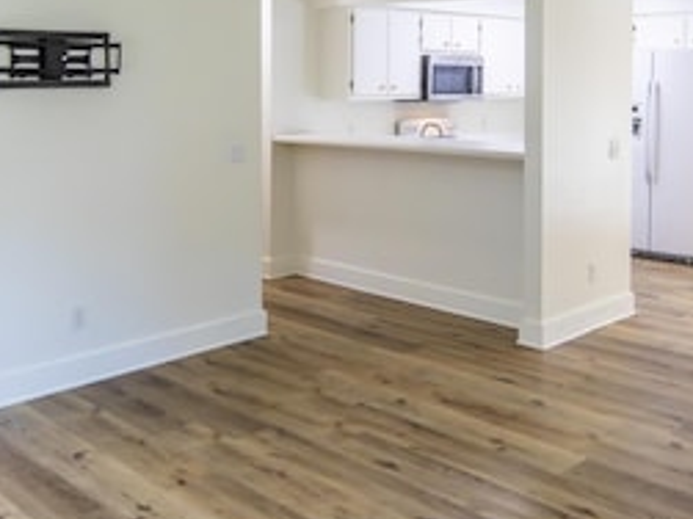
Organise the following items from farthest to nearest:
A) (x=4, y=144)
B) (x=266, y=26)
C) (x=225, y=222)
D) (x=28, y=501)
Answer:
(x=266, y=26) > (x=225, y=222) > (x=4, y=144) > (x=28, y=501)

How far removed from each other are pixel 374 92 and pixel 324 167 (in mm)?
804

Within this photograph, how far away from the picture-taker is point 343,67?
712cm

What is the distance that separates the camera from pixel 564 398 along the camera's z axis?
14.7ft

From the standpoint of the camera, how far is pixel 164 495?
350cm

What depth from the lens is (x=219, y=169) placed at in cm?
509

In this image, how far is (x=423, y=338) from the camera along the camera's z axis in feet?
18.2

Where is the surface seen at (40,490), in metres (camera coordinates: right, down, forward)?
(-1.16, 0.86, 3.56)

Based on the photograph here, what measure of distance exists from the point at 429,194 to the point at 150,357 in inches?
88.7

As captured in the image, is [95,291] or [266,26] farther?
[266,26]

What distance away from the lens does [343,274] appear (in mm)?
6875

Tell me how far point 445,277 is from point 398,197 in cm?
68

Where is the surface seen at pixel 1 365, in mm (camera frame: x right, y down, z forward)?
(-1633, 491, 4418)

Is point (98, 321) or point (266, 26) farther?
point (266, 26)

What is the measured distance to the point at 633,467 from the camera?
369cm

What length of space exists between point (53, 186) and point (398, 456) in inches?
82.6

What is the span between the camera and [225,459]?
3.82 metres

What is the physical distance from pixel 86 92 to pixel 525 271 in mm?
2634

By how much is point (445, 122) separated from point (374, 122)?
0.75 m

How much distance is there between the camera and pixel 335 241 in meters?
6.93

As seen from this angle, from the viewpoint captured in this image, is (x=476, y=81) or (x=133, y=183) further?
(x=476, y=81)

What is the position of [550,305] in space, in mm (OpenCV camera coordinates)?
(1189, 252, 5307)

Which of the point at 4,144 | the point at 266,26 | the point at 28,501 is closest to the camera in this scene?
the point at 28,501
